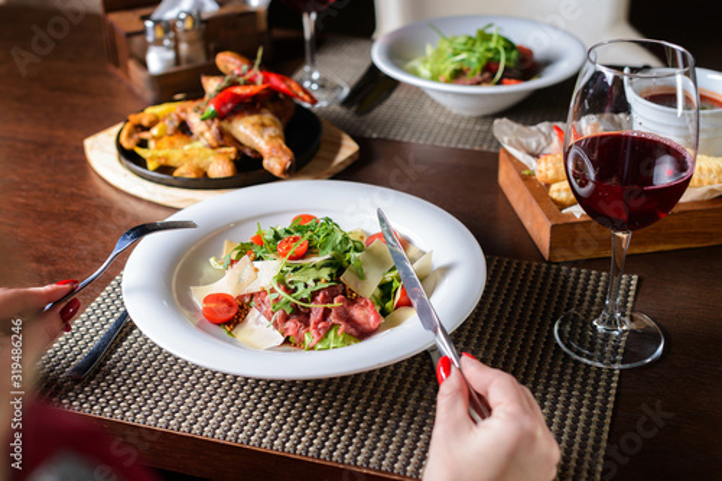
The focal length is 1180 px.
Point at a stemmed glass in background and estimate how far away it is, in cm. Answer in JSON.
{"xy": [627, 174], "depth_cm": 80.5}
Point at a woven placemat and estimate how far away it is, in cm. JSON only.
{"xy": [357, 400], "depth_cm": 82.1}
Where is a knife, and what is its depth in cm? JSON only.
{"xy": [428, 312], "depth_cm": 81.4}
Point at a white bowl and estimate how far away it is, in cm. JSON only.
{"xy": [478, 97], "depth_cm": 118.5}
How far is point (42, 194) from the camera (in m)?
1.092
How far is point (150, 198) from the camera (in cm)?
107.8
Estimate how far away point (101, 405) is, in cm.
81.9
